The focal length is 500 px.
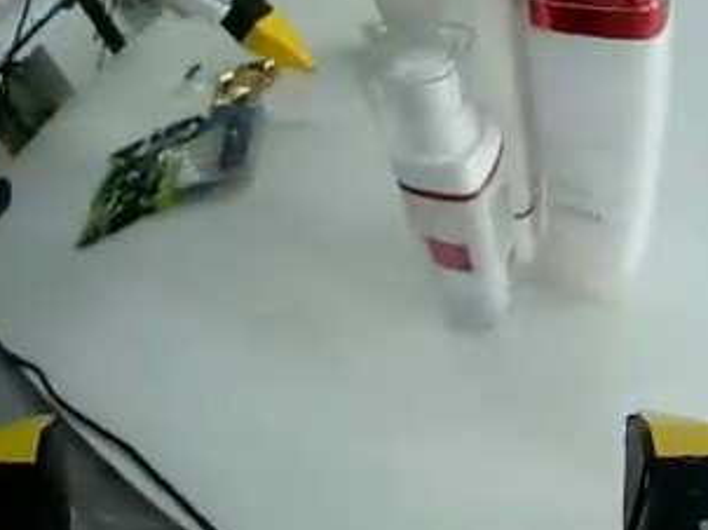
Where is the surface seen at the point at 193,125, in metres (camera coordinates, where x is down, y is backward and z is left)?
(-0.112, -0.380, 0.131)

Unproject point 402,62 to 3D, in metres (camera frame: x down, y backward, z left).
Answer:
(-0.051, -0.118, -0.012)

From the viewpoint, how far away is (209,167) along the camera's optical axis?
331mm

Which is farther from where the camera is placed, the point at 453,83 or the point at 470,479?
the point at 470,479

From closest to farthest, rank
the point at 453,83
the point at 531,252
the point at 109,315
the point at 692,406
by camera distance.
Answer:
the point at 453,83 < the point at 692,406 < the point at 531,252 < the point at 109,315

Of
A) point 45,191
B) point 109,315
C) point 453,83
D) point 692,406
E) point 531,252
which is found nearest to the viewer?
point 453,83

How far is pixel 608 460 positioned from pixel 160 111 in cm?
44.1

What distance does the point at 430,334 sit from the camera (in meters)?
0.21

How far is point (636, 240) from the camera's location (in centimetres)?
16.0

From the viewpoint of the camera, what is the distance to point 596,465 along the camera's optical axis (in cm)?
15.2

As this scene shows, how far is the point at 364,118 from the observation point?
1.024 feet

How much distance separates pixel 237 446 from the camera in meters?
0.20

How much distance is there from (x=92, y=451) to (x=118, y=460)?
21 millimetres

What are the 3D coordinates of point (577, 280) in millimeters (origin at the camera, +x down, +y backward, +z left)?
(8, -190, -92)

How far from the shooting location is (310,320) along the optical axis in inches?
9.16

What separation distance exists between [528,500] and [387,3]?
17.3 centimetres

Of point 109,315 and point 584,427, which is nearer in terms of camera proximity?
point 584,427

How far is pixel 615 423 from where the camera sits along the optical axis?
0.519ft

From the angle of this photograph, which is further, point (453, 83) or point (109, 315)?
point (109, 315)

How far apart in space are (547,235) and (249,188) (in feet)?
0.62

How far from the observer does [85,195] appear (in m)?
0.38

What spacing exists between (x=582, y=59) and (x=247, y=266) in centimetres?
20.3

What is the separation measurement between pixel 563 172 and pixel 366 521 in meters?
0.14
